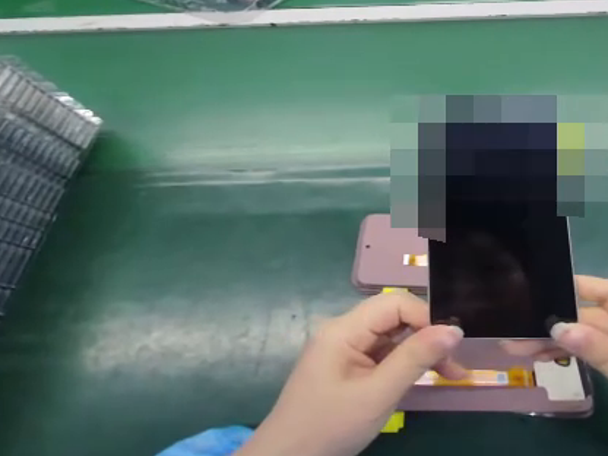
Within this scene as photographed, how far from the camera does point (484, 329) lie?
0.254 m

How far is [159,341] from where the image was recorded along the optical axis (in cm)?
41.4

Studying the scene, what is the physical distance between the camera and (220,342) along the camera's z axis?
0.402 m

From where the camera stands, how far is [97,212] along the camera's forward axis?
1.535 ft

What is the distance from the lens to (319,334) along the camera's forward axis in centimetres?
27.0

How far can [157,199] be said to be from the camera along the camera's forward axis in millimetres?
458

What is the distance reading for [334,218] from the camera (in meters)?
0.410

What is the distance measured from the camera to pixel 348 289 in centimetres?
39.2
